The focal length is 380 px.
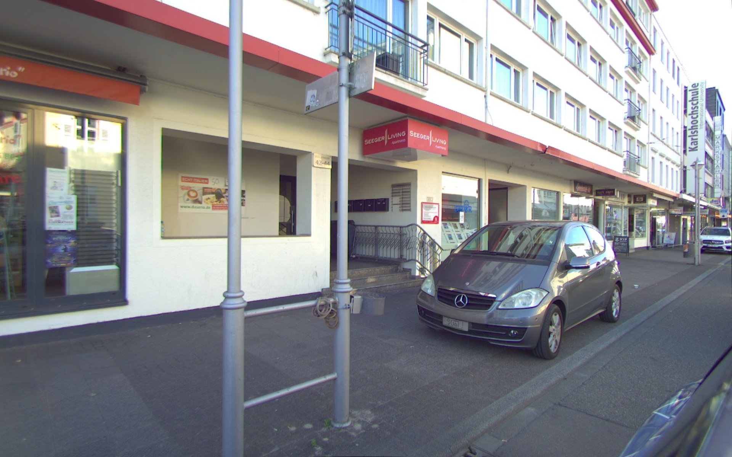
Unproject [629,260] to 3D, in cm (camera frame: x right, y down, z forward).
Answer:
(1140, 149, 1606)

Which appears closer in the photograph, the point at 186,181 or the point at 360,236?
the point at 186,181

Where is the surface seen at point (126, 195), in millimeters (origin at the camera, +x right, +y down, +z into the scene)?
(-3125, -370, 5044)

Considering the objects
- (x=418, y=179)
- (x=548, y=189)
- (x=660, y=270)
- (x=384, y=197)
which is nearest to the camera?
(x=418, y=179)

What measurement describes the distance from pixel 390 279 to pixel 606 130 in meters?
16.8

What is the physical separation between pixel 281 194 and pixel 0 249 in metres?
4.92

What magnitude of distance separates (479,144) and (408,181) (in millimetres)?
2002

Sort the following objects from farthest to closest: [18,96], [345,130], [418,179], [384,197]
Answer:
[384,197], [418,179], [18,96], [345,130]

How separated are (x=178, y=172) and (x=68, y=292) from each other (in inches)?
125

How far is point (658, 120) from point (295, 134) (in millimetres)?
30667

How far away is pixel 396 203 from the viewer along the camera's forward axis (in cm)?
957

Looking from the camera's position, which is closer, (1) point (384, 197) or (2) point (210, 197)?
(2) point (210, 197)

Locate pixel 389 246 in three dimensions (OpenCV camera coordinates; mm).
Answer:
(716, 557, 9749)

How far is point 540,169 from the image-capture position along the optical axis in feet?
44.7

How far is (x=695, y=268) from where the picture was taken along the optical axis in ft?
45.2

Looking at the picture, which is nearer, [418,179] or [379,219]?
[418,179]

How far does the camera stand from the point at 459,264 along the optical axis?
16.6ft

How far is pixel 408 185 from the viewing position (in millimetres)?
9225

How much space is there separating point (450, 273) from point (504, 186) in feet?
32.3

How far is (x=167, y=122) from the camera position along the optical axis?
5336mm

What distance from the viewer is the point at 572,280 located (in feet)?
15.1

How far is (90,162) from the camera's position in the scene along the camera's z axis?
16.1 feet

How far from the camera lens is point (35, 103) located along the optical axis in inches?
173
